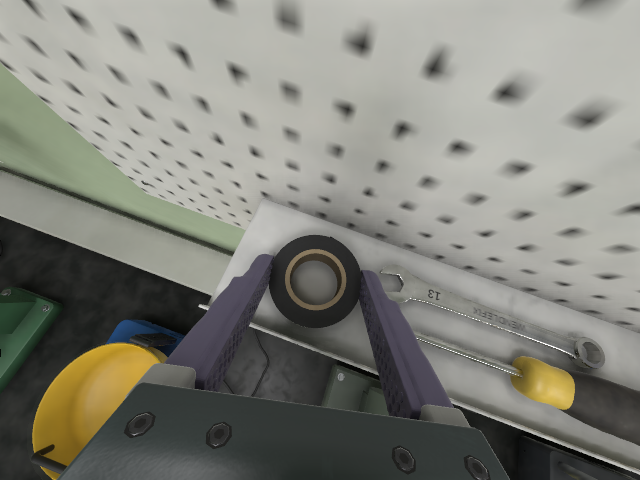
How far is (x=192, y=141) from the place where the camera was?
0.164m

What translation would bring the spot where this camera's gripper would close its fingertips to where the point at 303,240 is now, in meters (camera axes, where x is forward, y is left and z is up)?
(-0.001, 0.009, 0.023)

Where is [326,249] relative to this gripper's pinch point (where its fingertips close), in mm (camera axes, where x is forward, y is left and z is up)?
(-2, -7, 17)

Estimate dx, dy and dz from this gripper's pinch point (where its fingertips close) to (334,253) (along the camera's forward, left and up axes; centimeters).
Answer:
(-0.2, -1.3, 1.4)

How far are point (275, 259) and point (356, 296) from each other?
0.059m

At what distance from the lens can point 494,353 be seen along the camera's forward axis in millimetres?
177

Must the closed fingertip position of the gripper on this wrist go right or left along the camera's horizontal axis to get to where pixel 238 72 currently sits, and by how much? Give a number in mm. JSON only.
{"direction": "left", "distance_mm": 33}

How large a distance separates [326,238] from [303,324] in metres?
0.059

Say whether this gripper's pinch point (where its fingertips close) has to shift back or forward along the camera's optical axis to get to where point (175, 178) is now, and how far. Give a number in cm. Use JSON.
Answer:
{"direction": "forward", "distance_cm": 6.6}

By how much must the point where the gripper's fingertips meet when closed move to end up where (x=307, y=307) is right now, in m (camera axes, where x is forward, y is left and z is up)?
(-0.016, 0.005, -0.020)

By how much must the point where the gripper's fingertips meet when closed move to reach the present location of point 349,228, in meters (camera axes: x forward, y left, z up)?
(0.035, -0.028, 0.033)

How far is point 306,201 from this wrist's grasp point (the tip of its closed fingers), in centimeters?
5.7

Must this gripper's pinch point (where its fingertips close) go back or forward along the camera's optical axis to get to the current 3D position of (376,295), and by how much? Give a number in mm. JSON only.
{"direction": "back", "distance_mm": 34}

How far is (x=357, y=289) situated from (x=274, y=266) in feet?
0.188

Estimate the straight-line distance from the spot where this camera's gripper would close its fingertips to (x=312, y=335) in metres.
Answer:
0.045

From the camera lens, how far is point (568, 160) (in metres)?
0.089

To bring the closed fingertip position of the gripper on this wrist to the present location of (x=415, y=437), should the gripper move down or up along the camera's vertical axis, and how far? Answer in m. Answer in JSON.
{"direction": "down", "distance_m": 0.020}

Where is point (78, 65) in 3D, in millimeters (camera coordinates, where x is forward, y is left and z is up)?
(134, 136, 98)

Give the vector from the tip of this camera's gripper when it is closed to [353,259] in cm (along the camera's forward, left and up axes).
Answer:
(-0.2, -2.6, 1.0)

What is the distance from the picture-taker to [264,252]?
0.616 feet
